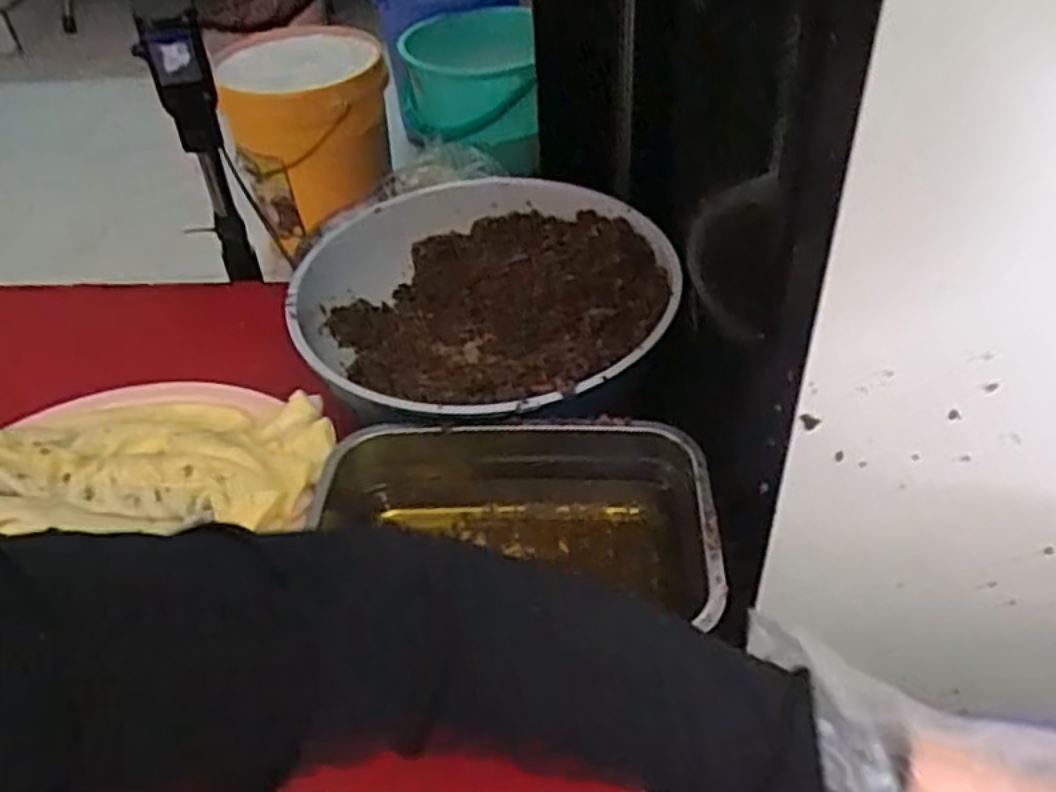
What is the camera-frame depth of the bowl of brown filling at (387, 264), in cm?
62.5
